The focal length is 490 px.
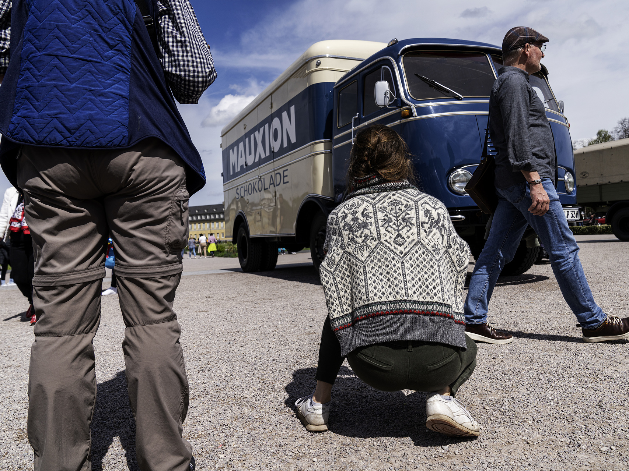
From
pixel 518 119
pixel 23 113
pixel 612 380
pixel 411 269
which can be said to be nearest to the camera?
pixel 23 113

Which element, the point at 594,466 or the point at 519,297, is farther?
the point at 519,297

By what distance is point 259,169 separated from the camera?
8.91 meters

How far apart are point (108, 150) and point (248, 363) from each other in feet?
6.44

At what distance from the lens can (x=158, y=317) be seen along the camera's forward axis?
63.8 inches

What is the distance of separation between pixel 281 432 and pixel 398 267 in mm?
886

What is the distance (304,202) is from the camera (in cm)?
695

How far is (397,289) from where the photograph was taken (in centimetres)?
178

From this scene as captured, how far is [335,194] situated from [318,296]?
1381 mm

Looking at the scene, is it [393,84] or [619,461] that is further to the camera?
[393,84]

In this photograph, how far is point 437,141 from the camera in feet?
16.3

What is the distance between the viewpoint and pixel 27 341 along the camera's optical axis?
4286 millimetres

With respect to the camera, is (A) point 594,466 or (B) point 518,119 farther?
(B) point 518,119

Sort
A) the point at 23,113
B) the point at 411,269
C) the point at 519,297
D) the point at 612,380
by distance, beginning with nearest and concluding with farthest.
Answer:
the point at 23,113, the point at 411,269, the point at 612,380, the point at 519,297

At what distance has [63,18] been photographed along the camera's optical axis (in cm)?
153

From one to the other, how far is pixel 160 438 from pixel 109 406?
3.50 feet

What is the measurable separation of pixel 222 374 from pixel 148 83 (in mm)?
1856

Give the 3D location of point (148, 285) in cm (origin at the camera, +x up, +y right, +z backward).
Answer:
(-16, -54, -160)

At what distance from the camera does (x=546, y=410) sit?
2079 mm

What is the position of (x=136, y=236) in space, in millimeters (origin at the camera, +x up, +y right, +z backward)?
(-2, -579, -1603)

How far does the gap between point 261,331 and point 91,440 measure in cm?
212

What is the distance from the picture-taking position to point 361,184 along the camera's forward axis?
1.98m

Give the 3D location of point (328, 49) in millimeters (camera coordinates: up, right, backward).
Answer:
(2601, 193, -6798)
